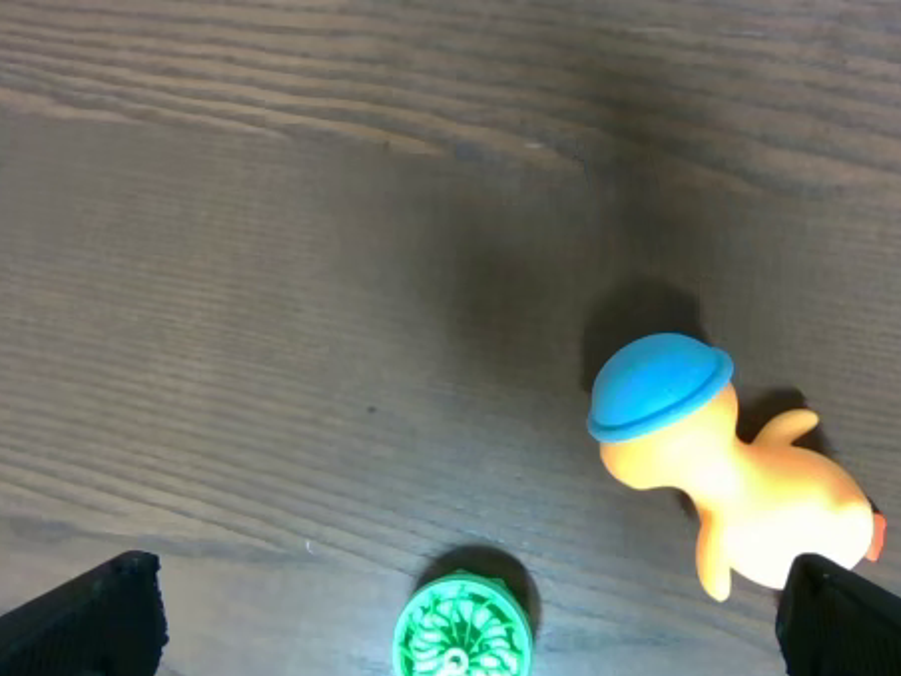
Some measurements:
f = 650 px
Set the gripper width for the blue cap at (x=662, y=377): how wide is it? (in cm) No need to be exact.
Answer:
3cm
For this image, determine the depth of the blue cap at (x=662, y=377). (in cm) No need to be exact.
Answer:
21cm
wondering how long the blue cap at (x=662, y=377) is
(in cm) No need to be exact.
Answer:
5cm
